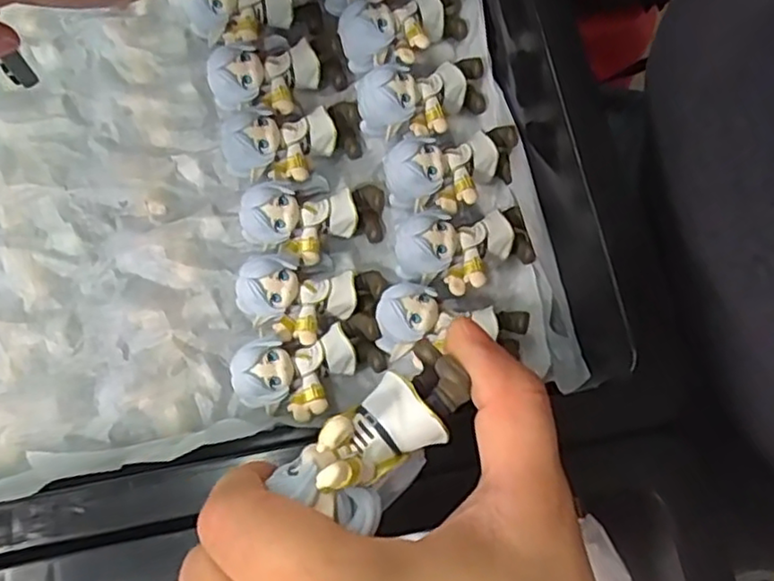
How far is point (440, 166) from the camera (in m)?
0.285
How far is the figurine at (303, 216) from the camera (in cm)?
29.8
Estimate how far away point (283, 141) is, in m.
0.290
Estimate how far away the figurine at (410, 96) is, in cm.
30.4
